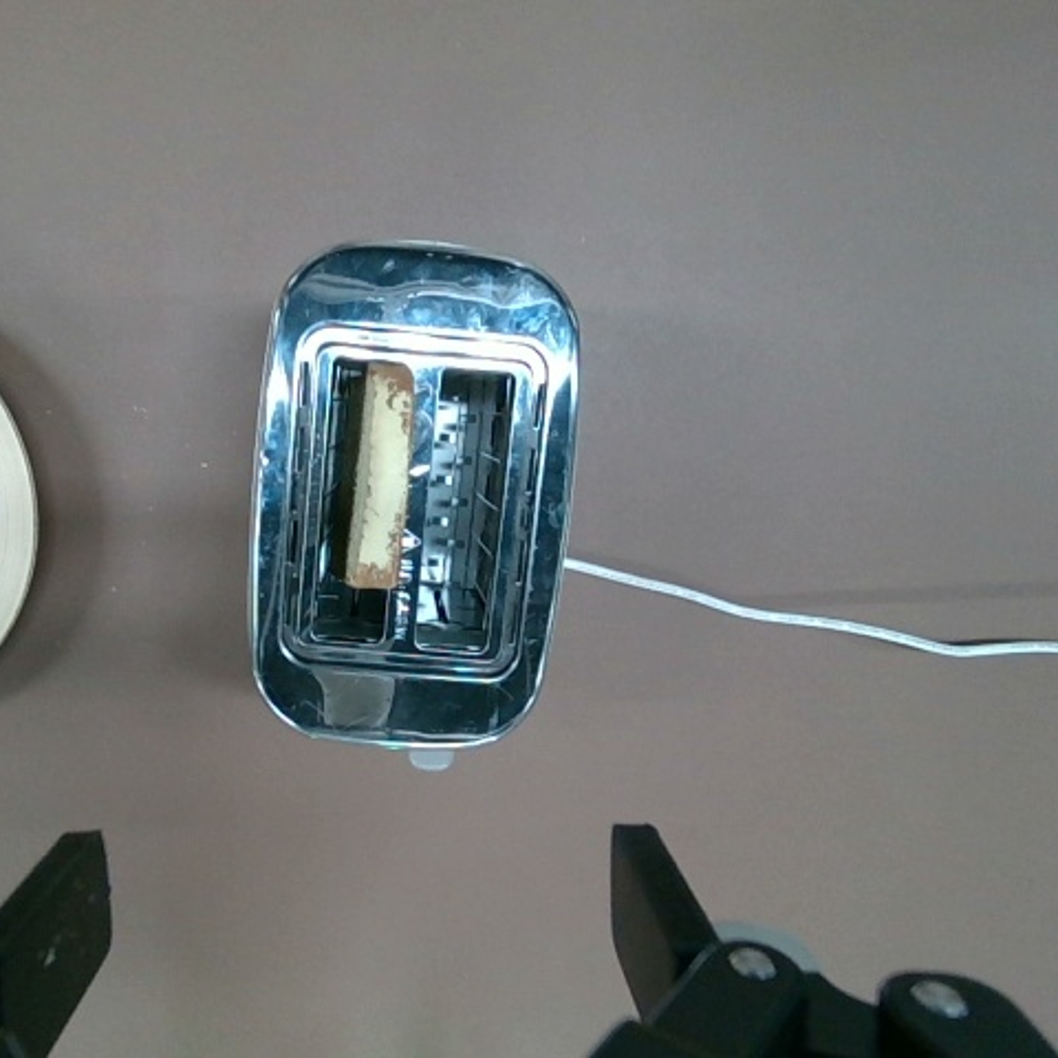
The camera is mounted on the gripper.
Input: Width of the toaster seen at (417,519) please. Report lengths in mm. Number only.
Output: 155
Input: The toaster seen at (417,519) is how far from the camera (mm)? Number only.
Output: 420
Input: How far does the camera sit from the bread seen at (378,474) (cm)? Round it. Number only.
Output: 40
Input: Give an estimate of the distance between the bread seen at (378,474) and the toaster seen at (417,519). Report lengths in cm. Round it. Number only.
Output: 3
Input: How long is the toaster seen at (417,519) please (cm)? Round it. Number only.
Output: 25
